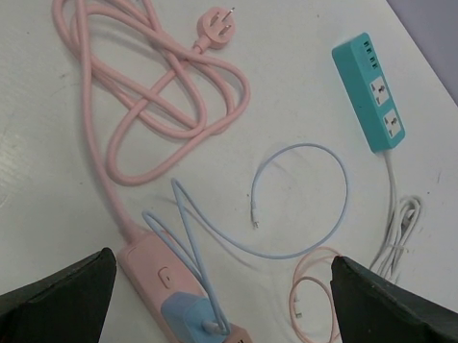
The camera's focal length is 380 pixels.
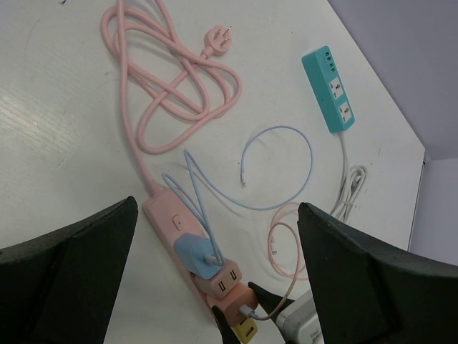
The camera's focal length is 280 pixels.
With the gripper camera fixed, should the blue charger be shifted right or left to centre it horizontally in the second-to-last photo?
Left
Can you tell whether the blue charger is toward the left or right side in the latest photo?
Right
